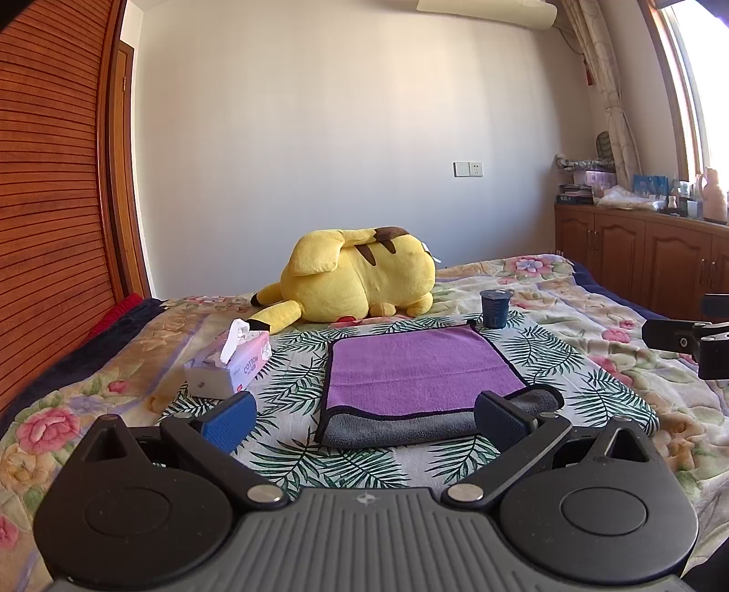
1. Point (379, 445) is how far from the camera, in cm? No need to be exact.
34 centimeters
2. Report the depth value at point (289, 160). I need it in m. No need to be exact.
1.58 meters
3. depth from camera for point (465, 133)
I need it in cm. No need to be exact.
159 centimeters
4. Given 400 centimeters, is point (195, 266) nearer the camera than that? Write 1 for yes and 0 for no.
1
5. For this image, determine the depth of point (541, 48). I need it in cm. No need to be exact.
140 centimeters
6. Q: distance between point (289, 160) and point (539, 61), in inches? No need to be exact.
65 inches
